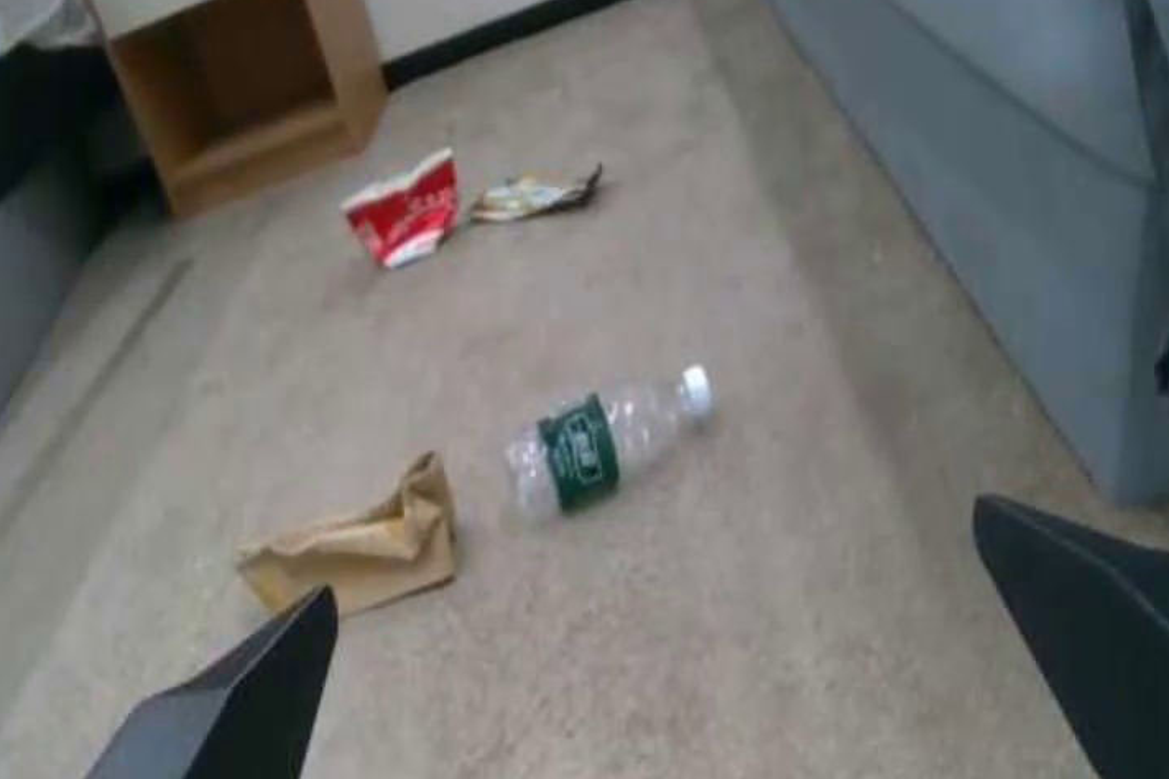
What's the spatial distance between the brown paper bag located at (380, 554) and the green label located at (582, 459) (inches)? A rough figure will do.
about 7 inches
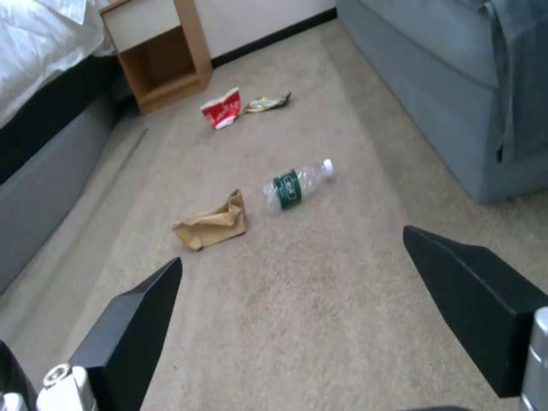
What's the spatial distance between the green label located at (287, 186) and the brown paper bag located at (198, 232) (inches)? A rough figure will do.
about 9 inches
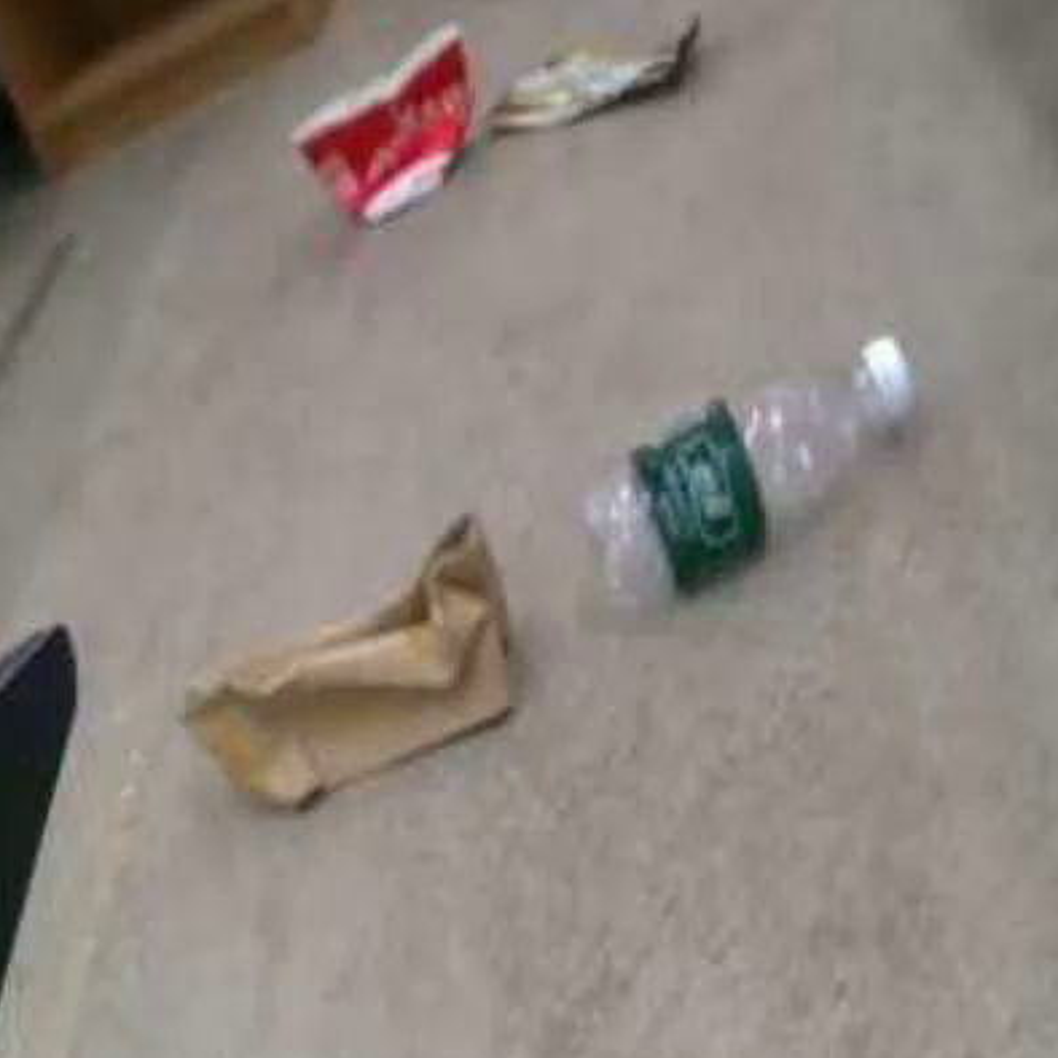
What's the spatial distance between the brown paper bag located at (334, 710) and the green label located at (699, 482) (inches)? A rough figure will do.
about 8 inches
